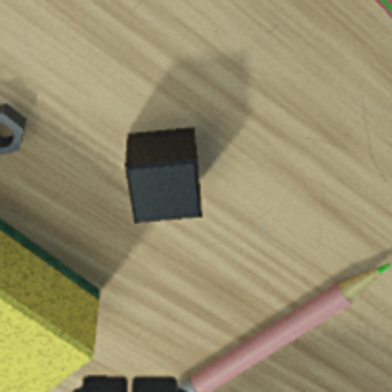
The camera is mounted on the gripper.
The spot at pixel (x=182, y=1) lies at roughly 25.7 cm from the camera.
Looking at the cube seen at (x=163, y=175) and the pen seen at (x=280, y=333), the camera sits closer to the cube.
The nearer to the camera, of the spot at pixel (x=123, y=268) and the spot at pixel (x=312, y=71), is the spot at pixel (x=312, y=71).
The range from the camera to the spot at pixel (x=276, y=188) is 30.2 cm.
